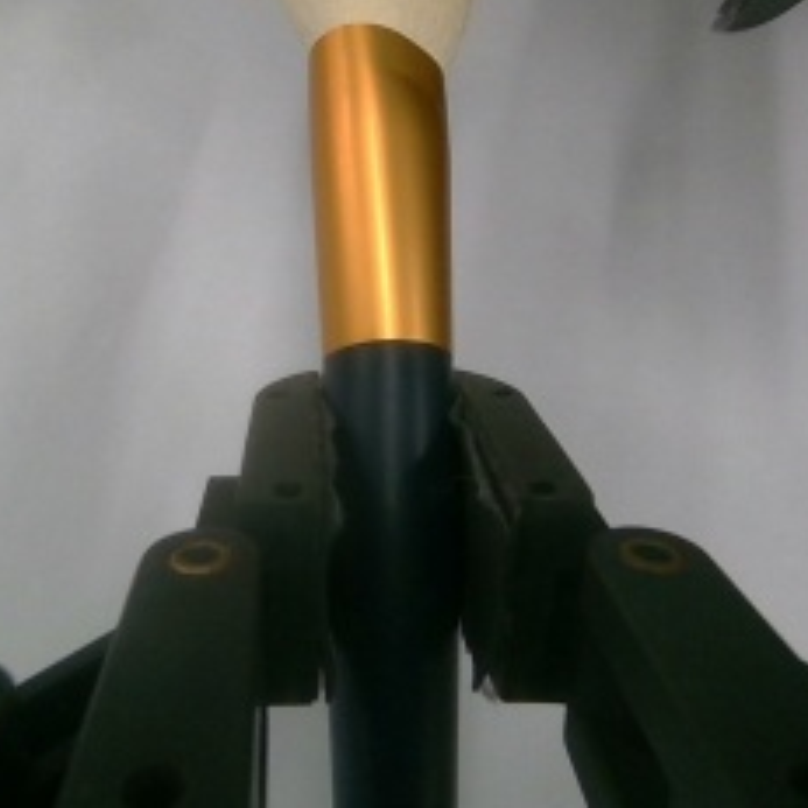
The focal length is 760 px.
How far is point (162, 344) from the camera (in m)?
0.169
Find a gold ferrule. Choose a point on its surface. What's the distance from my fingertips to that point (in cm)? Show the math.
Where the fingertips would meet: pixel (376, 439), depth ≈ 11.4 cm
Gold ferrule: pixel (379, 155), depth ≈ 8.7 cm
Forward = object depth - fingertip depth = 8.7 - 11.4 = -2.7 cm
Right of the fingertips ≈ -0.2 cm
Down from the fingertips ≈ -3.4 cm
Distance = √(forward² + right² + down²) = √((-2.7)² + (-0.2)² + (-3.4)²) = 4.3 cm
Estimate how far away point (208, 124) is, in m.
0.194
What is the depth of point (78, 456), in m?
0.156
